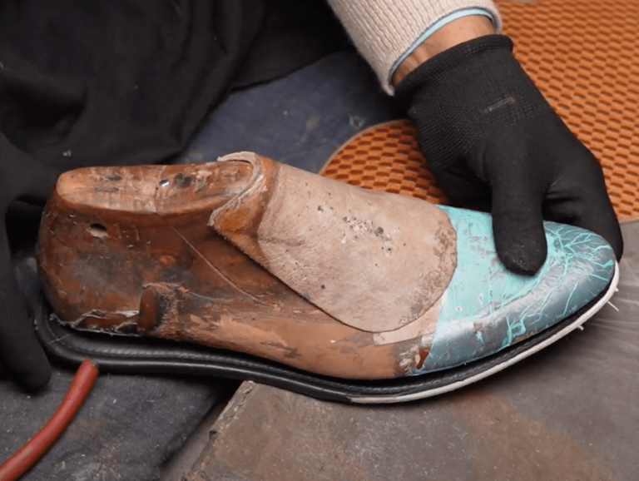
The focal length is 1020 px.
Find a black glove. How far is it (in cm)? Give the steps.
Pixel: (505, 150)
Edges: (432, 58), (618, 256)
Span in the image = √((618 - 432)² + (256 - 58)²) = 272 px
True span ≈ 14.9 cm
Distance from the camera = focal length × true span / span in the image = 1020 × 14.9 / 272 = 55.9 cm
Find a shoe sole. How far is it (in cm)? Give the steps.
Pixel: (289, 377)
Edges: (48, 352), (593, 314)
Span in the image = √((593 - 48)² + (352 - 314)²) = 546 px
True span ≈ 28.2 cm
Distance from the camera = focal length × true span / span in the image = 1020 × 28.2 / 546 = 52.7 cm
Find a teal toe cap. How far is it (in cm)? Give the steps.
Pixel: (512, 296)
Edges: (413, 373), (606, 243)
Span in the image = √((606 - 413)² + (373 - 243)²) = 233 px
True span ≈ 11.7 cm
Distance from the camera = focal length × true span / span in the image = 1020 × 11.7 / 233 = 51.2 cm
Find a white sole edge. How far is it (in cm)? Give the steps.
Pixel: (502, 365)
Edges: (354, 403), (614, 293)
Span in the image = √((614 - 354)² + (403 - 293)²) = 282 px
True span ≈ 14.4 cm
Distance from the camera = focal length × true span / span in the image = 1020 × 14.4 / 282 = 52.1 cm
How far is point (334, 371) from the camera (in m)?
0.516
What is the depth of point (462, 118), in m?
0.571
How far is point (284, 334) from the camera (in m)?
0.512
